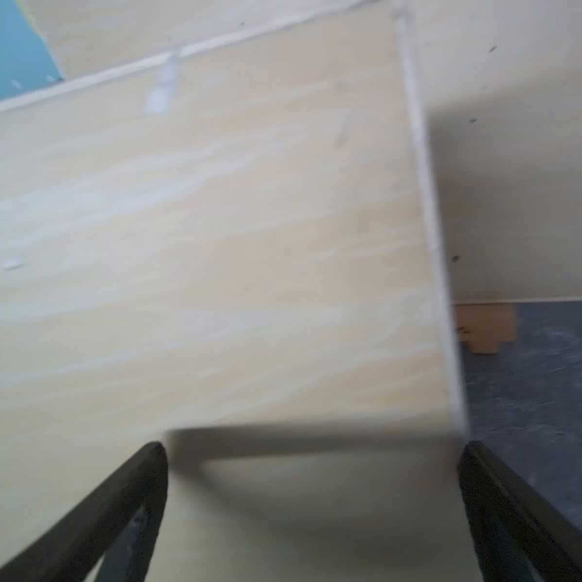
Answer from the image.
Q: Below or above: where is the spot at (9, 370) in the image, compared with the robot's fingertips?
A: above
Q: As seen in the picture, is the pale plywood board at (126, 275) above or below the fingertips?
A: above
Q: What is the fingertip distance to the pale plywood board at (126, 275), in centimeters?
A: 7.7 cm
